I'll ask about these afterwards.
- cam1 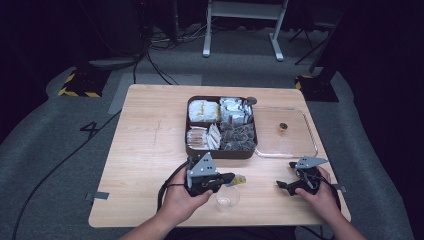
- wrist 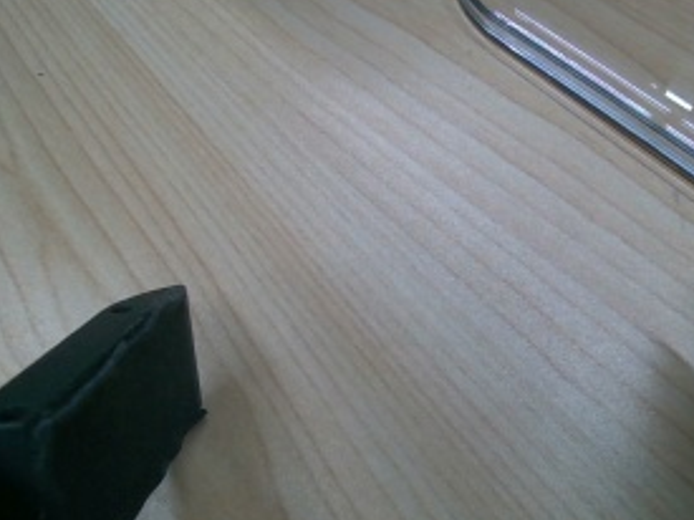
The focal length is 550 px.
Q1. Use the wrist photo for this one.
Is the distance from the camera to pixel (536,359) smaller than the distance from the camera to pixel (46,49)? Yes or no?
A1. Yes.

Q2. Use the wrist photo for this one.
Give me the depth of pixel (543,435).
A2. 9.2 cm.

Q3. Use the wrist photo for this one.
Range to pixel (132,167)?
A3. 12.7 cm.

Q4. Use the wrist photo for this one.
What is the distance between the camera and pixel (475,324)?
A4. 10.2 cm.

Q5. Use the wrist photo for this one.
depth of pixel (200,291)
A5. 11.1 cm.

